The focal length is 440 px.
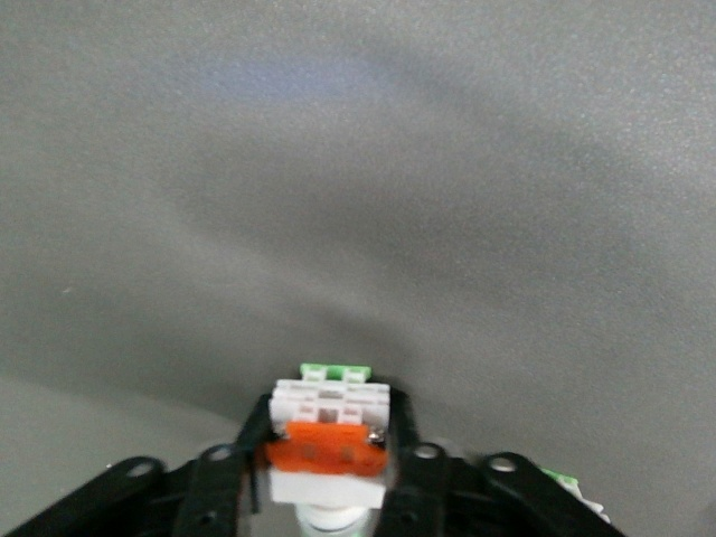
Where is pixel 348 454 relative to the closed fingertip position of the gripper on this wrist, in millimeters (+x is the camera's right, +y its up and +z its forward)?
(6, 8, -35)

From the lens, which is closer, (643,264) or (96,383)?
(643,264)

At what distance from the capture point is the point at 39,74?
0.116 meters

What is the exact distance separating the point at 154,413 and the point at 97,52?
0.408 feet

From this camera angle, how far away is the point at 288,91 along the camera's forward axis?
11.4 cm

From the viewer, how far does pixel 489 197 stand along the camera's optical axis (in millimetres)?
122

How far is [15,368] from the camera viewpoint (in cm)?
16.1

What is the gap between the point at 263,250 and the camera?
0.134m

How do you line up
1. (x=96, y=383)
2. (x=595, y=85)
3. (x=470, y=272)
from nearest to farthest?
1. (x=595, y=85)
2. (x=470, y=272)
3. (x=96, y=383)

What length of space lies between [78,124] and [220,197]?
0.043 metres

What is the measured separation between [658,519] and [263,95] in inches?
8.41

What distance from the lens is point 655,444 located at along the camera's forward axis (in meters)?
0.156

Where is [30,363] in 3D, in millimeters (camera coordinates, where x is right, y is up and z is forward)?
(-123, -33, 159)

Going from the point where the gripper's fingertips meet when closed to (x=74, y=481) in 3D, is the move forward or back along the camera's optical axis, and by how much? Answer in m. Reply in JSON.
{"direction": "forward", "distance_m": 0.022}

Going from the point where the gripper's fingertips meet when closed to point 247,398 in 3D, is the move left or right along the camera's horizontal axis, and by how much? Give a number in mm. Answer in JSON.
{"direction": "left", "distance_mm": 32}

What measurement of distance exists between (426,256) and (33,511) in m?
0.214

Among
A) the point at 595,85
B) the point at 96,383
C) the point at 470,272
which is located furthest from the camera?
the point at 96,383

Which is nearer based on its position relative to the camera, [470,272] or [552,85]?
[552,85]

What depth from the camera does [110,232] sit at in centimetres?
13.5

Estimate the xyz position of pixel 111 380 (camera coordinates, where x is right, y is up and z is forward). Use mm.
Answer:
(-93, -40, 160)

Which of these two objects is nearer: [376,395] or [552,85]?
[552,85]

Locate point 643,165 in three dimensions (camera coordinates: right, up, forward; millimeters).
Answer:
(76, 29, 116)

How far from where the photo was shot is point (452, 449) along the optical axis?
0.537 feet

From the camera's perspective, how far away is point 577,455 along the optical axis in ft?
0.528

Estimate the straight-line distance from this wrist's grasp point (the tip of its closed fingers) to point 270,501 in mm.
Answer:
49

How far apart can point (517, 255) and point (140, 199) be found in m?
0.114

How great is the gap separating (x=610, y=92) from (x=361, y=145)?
65mm
